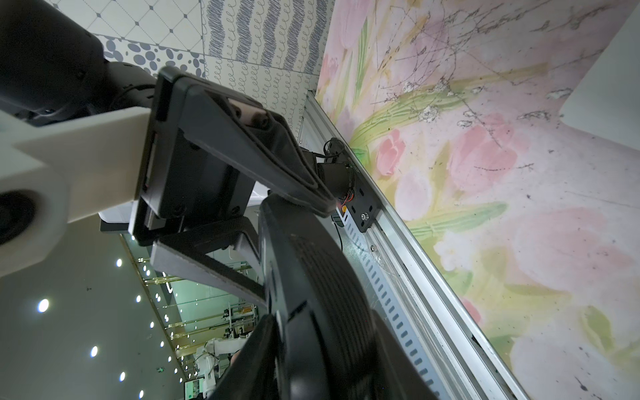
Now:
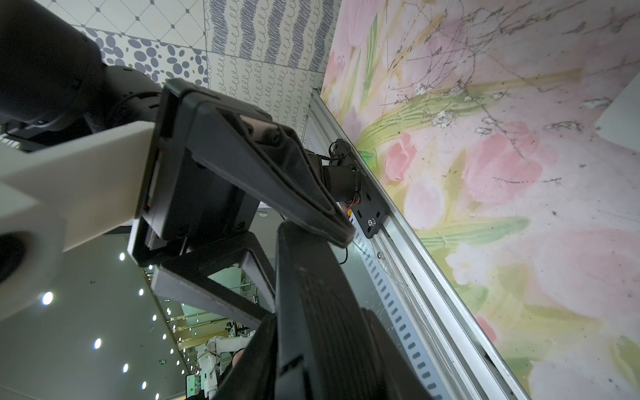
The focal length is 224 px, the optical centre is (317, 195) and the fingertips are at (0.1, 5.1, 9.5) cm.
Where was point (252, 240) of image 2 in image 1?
[246, 223]
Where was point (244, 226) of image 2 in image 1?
[239, 210]
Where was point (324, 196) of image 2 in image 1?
[309, 174]
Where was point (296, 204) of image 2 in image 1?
[280, 177]
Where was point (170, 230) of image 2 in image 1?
[166, 208]
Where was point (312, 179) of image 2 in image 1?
[298, 160]
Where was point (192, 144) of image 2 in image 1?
[184, 124]
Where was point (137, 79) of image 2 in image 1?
[136, 74]
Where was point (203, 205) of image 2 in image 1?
[198, 187]
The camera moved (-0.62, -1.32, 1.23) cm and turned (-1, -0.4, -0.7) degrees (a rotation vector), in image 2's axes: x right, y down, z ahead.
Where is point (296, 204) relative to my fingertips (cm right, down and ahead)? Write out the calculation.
Match in image 1: (280, 177)
Lens distortion: small
With the camera's turn undone = (280, 177) rotated by (1, 0.4, 0.7) degrees = (282, 173)
Parallax in y = 173 - 204 = -31 px
Pixels from centre = 173 - 195 = -22 px
Depth = (focal length × move down - pixels from centre × move ahead) / parallax = (224 × (-1.32) - (-22) × 1.23) / (-31) = (-295.68 - (-27.06)) / (-31) = -268.62 / (-31) = 8.7 cm
Right of the camera = (x - centre x) × depth / focal length = (296 - 317) × 8.7 / 224 = -0.8 cm
Down from the camera = (y - centre y) × depth / focal length = (204 - 195) × 8.7 / 224 = 0.3 cm
From the fingertips = (right, down, depth) - fingertips = (-0.8, 0.3, 8.7) - (0.1, 5.1, 9.5) = (-0.9, -4.8, -0.8) cm
If I closed now, would that point be between the fingertips? no
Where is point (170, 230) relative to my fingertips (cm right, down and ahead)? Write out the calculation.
Match in image 1: (166, 208)
Lens distortion: small
With the camera's turn undone = (166, 208) rotated by (1, 0.4, 0.7) degrees = (168, 202)
Parallax in y = 202 - 230 = -28 px
Pixels from centre = 202 - 195 = 7 px
Depth = (focal length × move down - pixels from centre × move ahead) / parallax = (224 × (-1.32) - 7 × 1.23) / (-28) = (-295.68 - 8.61) / (-28) = -304.29 / (-28) = 10.9 cm
Right of the camera = (x - centre x) × depth / focal length = (170 - 317) × 10.9 / 224 = -7.2 cm
Down from the camera = (y - centre y) × depth / focal length = (230 - 195) × 10.9 / 224 = 1.7 cm
From the fingertips = (right, down, depth) - fingertips = (-7.2, 1.7, 10.9) - (0.1, 5.1, 9.5) = (-7.3, -3.4, 1.4) cm
If I closed now, would that point be between the fingertips? no
